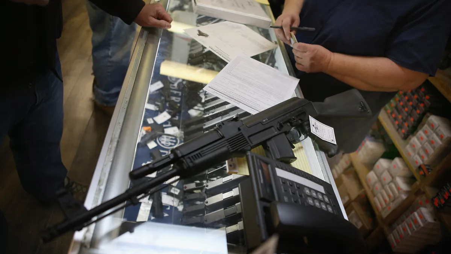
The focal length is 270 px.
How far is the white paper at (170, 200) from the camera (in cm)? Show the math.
Opposite edges: (161, 197), (179, 202)
Actual span ≈ 3.9 cm
Span in the image = √((179 - 161)² + (202 - 197)²) = 19 px
Distance = focal length · actual span / span in the image = 270 · 3.9 / 19 = 55.4 cm
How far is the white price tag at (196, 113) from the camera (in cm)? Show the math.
Opposite edges: (187, 111), (202, 114)
Actual span ≈ 4.5 cm
Span in the image = √((202 - 187)² + (114 - 111)²) = 15 px
Distance = focal length · actual span / span in the image = 270 · 4.5 / 15 = 81.0 cm
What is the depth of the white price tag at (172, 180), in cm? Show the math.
Opposite edges: (162, 184), (179, 177)
Actual span ≈ 3.8 cm
Span in the image = √((179 - 162)² + (184 - 177)²) = 18 px
Distance = focal length · actual span / span in the image = 270 · 3.8 / 18 = 57.0 cm
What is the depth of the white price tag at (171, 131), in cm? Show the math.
Opposite edges: (164, 131), (179, 130)
Actual span ≈ 4.3 cm
Span in the image = √((179 - 164)² + (131 - 130)²) = 15 px
Distance = focal length · actual span / span in the image = 270 · 4.3 / 15 = 77.4 cm
